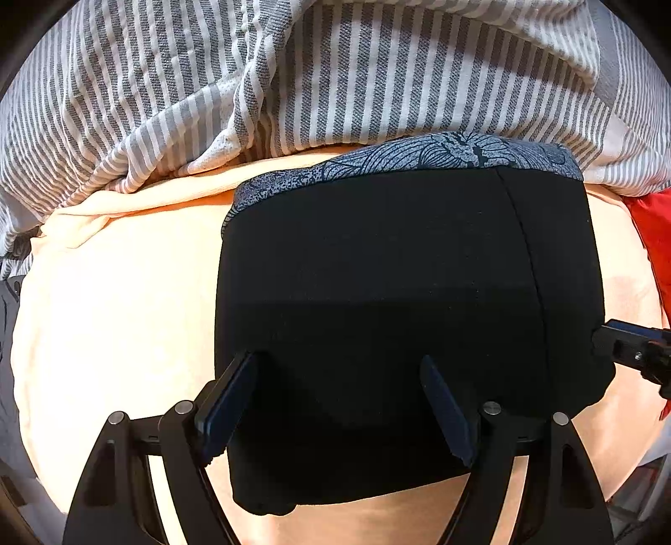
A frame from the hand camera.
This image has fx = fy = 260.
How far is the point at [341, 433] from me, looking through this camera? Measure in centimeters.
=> It's about 11.9 centimeters away.
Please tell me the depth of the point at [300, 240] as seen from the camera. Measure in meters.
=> The camera is 0.158 meters from the point at [300, 240].
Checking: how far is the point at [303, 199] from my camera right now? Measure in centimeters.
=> I'd estimate 16.7 centimeters.
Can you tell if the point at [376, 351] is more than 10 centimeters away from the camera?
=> Yep.
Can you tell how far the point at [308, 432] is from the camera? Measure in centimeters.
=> Roughly 12.0 centimeters.
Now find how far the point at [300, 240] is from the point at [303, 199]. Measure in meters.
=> It comes to 0.031 meters.
